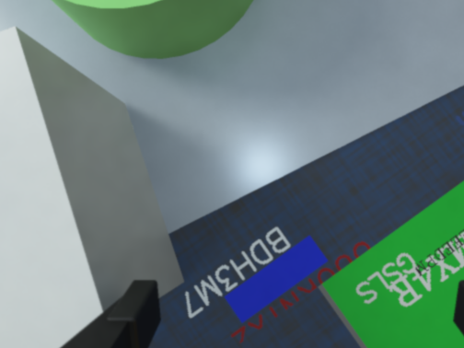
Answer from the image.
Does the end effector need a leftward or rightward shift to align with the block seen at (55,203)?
Left.
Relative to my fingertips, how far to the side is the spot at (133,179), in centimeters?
7.3cm to the left.
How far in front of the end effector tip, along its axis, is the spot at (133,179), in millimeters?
Approx. 62mm.
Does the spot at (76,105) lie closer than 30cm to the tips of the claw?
Yes.
